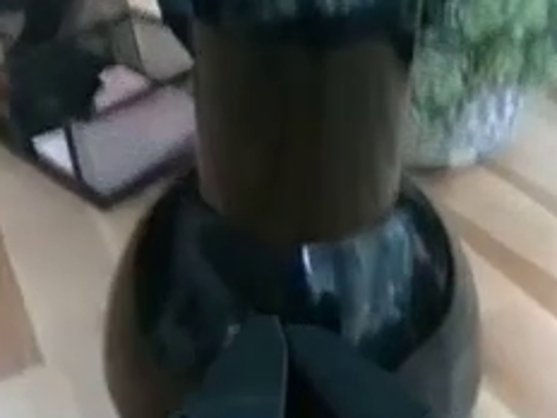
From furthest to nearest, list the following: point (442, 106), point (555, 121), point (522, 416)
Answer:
point (555, 121) → point (442, 106) → point (522, 416)

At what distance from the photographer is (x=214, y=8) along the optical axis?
0.600ft

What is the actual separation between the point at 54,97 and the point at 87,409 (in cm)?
20.6

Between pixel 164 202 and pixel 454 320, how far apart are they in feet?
0.306

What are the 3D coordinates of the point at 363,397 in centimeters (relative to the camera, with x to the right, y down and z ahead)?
(0.8, 1.9, 7.9)

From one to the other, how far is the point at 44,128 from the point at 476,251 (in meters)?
0.240

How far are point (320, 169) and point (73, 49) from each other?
0.939 ft

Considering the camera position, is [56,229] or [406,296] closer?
[406,296]

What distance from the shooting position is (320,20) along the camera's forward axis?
0.568ft

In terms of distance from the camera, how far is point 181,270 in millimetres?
220

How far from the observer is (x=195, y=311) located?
0.707ft

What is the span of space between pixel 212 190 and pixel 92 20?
268mm

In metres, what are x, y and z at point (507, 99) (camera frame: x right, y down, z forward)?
(0.100, -0.048, 0.350)

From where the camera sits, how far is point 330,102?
0.182 m

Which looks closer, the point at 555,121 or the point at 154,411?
the point at 154,411

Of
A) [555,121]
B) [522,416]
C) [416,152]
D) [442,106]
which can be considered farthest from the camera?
[555,121]

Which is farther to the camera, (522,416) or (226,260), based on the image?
(522,416)

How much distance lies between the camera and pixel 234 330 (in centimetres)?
21.1

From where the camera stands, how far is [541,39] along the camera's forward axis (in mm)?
322

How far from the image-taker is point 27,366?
11.49 inches

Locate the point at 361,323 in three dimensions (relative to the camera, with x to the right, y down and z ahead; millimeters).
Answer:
(22, 31, 211)

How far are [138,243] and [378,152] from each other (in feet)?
0.278

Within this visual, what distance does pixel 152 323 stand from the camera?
0.222 m
